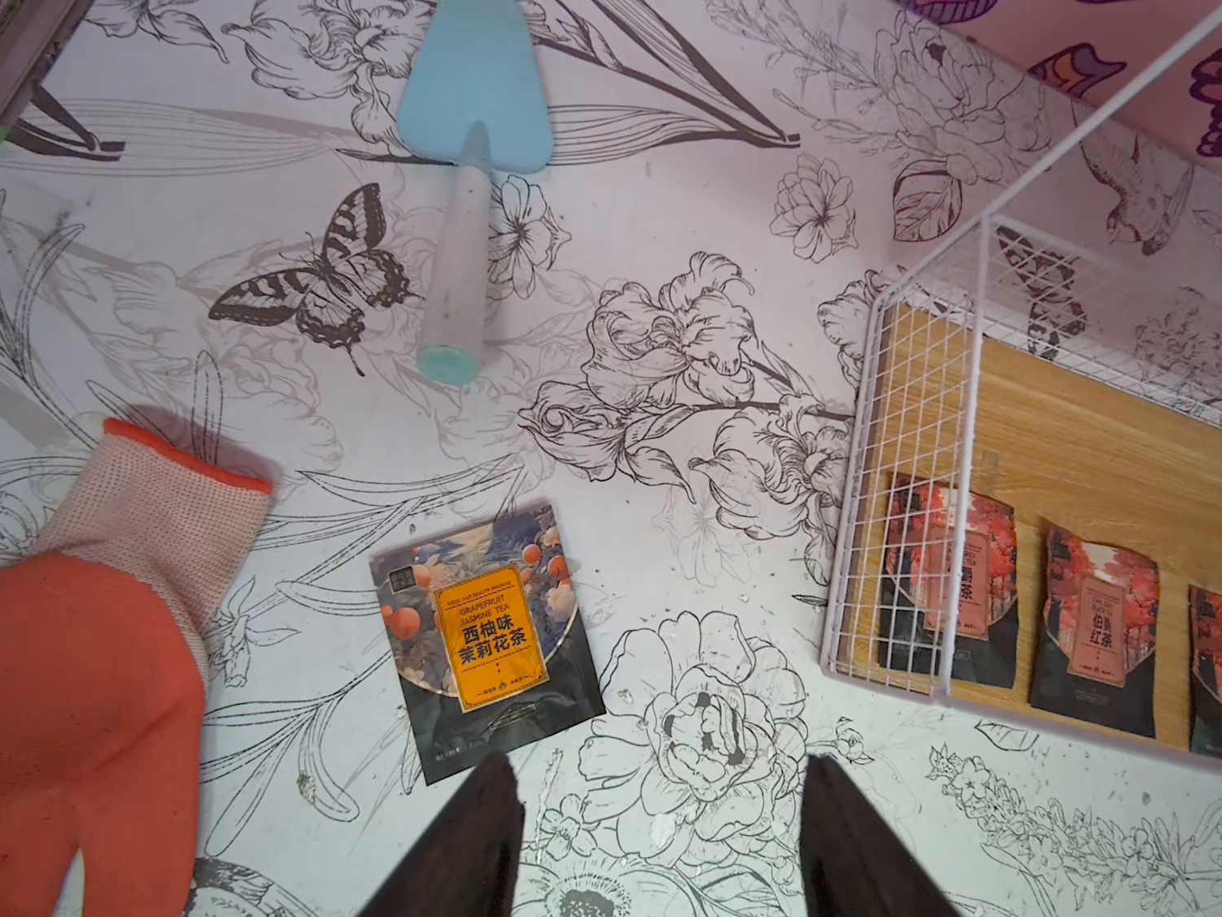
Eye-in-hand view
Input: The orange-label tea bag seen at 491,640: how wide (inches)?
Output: 1.5 in
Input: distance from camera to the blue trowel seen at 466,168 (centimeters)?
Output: 26.0 cm
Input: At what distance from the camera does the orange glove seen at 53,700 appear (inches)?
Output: 7.7 in
